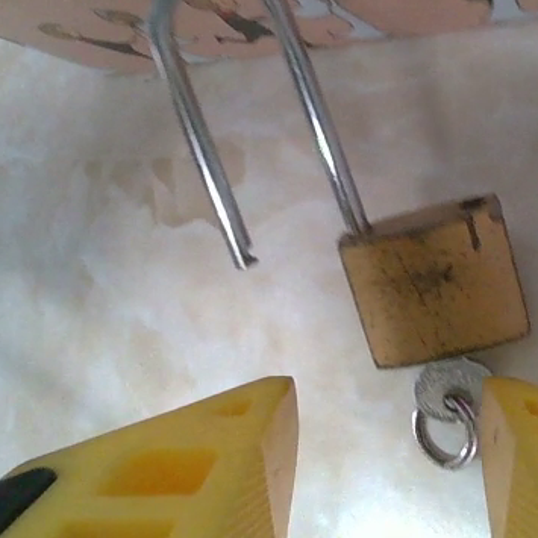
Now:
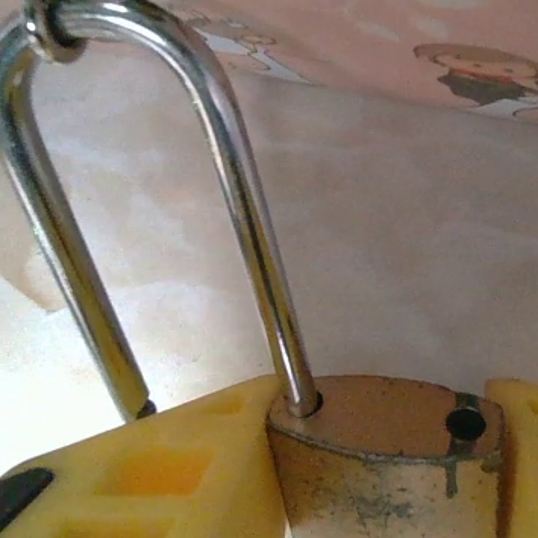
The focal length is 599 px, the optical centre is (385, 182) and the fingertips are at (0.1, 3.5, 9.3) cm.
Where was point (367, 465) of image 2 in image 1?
[414, 238]
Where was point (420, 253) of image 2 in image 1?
[479, 138]
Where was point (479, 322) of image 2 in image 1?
[530, 180]
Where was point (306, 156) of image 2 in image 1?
[393, 90]
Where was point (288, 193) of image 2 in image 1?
[383, 119]
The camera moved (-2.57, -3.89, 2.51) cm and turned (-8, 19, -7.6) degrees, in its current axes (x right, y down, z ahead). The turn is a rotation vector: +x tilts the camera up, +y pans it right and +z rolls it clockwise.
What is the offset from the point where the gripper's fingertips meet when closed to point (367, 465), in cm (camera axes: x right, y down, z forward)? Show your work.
Match in image 1: (414, 238)
Lens distortion: small
Without the rotation = (414, 238) rotated by (8, -19, 7.6) degrees = (209, 144)
Disparity in y = 144 - 465 = -321 px
Pixels from centre = 144 - 182 = -38 px
Depth = (focal length * move down - pixels from centre * move ahead) / disparity = (599 * (-3.89) - (-38) * 2.51) / (-321) = (-2330.11 - (-95.38)) / (-321) = -2234.73 / (-321) = 7.0 cm
Right of the camera = (x - centre x) * depth / focal length = (367 - 385) * 7.0 / 599 = -0.2 cm
Down from the camera = (y - centre y) * depth / focal length = (465 - 182) * 7.0 / 599 = 3.3 cm
From the fingertips = (right, down, depth) - fingertips = (-0.2, 3.3, 7.0) - (0.1, 3.5, 9.3) = (-0.3, -0.2, -2.3) cm
Between the fingers? maybe
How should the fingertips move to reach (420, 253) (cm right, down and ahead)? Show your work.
Match in image 1: (479, 138)
Lens distortion: small
Without the rotation = (479, 138) rotated by (8, -19, 7.6) degrees = (290, 52)
Disparity in y = 52 - 253 = -201 px
Pixels from centre = 52 - 182 = -130 px
Depth = (focal length * move down - pixels from centre * move ahead) / disparity = (599 * (-3.89) - (-130) * 2.51) / (-201) = (-2330.11 - (-326.3)) / (-201) = -2003.81 / (-201) = 10.0 cm
Right of the camera = (x - centre x) * depth / focal length = (420 - 385) * 10.0 / 599 = 0.6 cm
Down from the camera = (y - centre y) * depth / focal length = (253 - 182) * 10.0 / 599 = 1.2 cm
From the fingertips = (right, down, depth) - fingertips = (0.6, 1.2, 10.0) - (0.1, 3.5, 9.3) = (0.5, -2.3, 0.7) cm
Between the fingers? no
